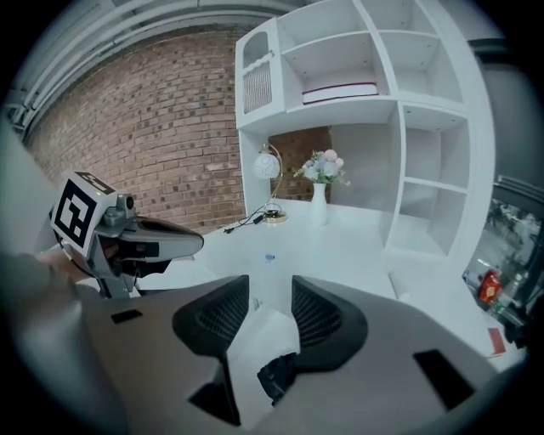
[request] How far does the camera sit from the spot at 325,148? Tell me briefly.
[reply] 101.4 cm from the camera.
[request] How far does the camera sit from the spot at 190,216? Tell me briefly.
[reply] 88.7 cm from the camera.
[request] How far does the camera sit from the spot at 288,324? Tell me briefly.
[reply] 29.3 cm from the camera.
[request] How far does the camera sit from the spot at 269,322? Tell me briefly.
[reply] 30.0 cm from the camera.
